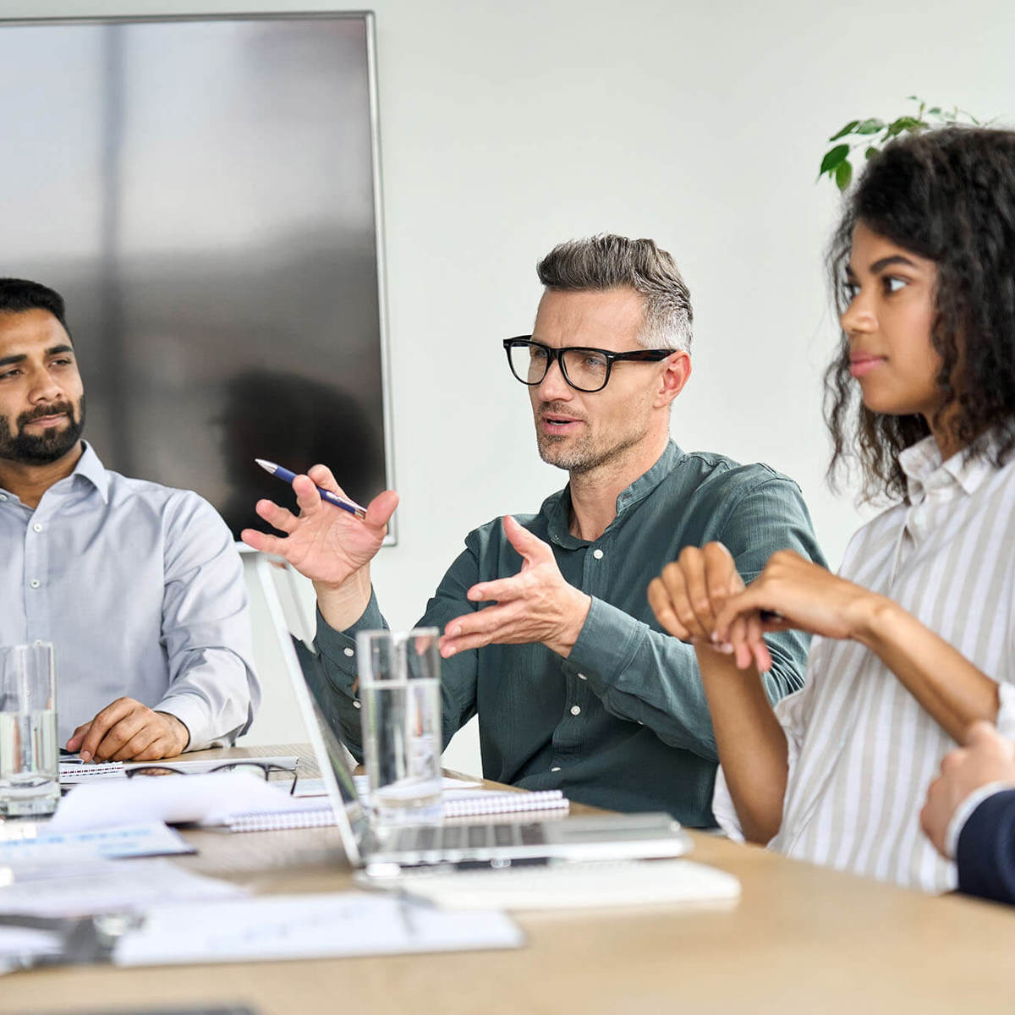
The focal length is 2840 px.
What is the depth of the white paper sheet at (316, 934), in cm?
142.7
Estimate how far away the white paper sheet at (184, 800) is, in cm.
191.9
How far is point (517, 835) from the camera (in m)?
1.742
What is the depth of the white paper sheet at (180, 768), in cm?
223.1
